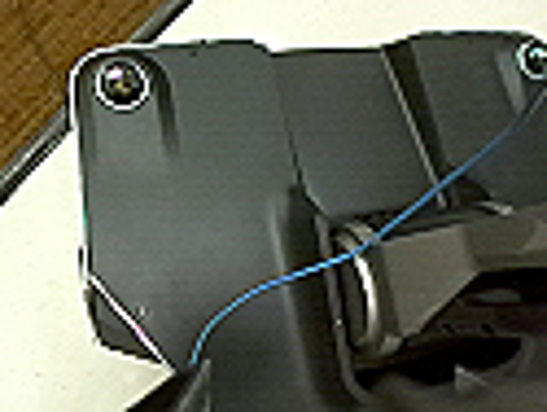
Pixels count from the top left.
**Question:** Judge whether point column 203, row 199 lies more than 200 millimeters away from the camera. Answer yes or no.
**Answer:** Yes.

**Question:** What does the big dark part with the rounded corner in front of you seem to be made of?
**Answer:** It looks like it's made of dark plastic or painted metal.

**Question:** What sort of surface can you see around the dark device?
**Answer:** There's a plain, pale off-white surface around it, with a brown, wood-like area beyond its edge.

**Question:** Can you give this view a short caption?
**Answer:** Blue wire across a dark device

